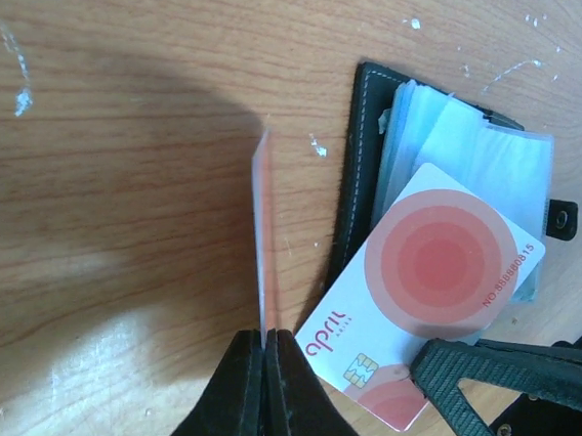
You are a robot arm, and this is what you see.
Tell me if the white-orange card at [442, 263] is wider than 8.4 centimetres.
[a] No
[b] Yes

[a] No

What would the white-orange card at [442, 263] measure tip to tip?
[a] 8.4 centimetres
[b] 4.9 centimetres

[a] 8.4 centimetres

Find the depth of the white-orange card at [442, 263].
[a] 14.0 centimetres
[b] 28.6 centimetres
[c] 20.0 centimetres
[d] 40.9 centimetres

[a] 14.0 centimetres

